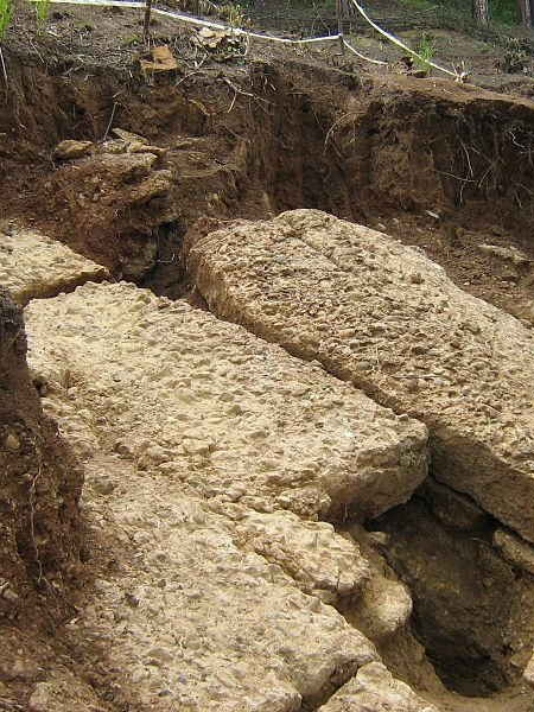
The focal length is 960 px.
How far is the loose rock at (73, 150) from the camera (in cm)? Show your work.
Edges: (52, 150), (92, 150)
Real size: about 20.7 cm
Size in the image = 92 - 52 = 40 px
Depth = focal length * real size / size in the image = 960 * 20.7 / 40 = 496.8 cm
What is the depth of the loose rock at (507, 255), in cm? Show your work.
Edges: (479, 243), (530, 264)
Real size: about 31.4 cm
Size in the image = sqrt((530 - 479)^2 + (264 - 243)^2) = 55 px
Depth = focal length * real size / size in the image = 960 * 31.4 / 55 = 548.1 cm
